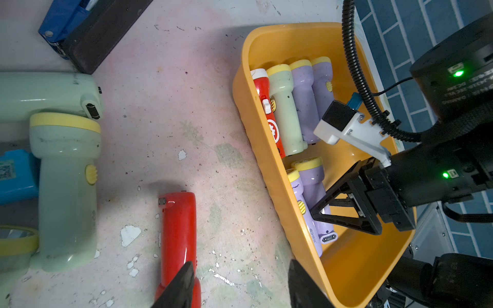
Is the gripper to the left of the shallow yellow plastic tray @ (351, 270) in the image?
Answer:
yes
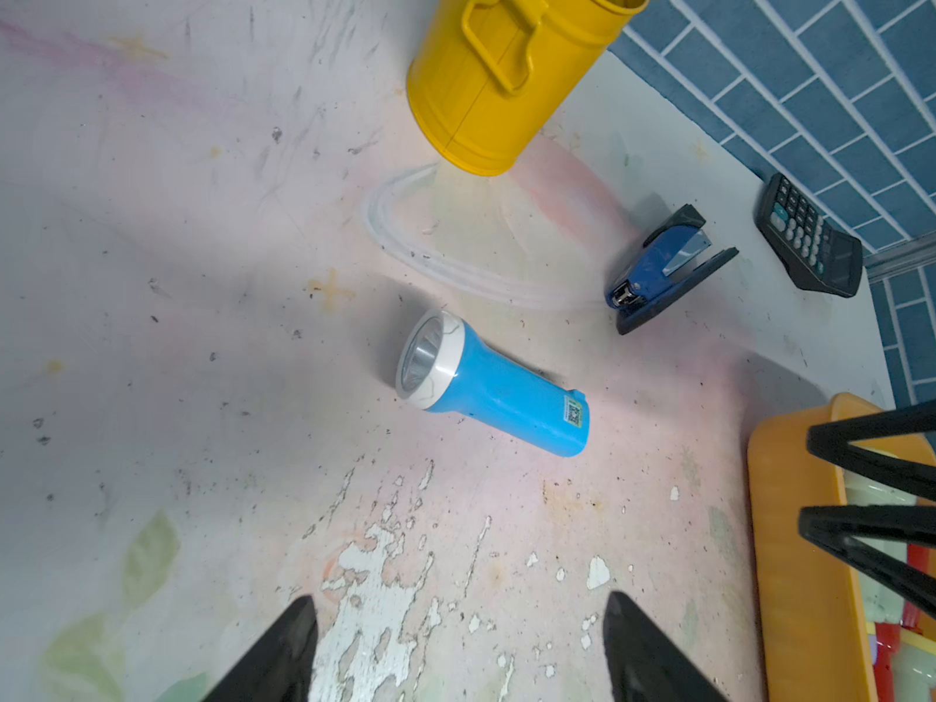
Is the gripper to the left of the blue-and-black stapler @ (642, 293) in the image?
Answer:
yes
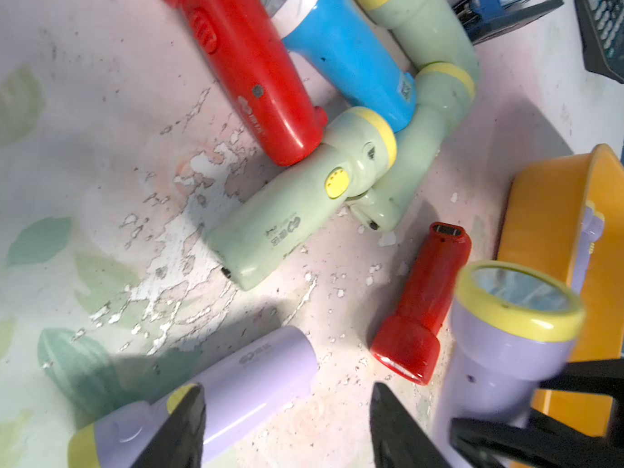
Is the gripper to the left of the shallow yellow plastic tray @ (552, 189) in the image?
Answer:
yes
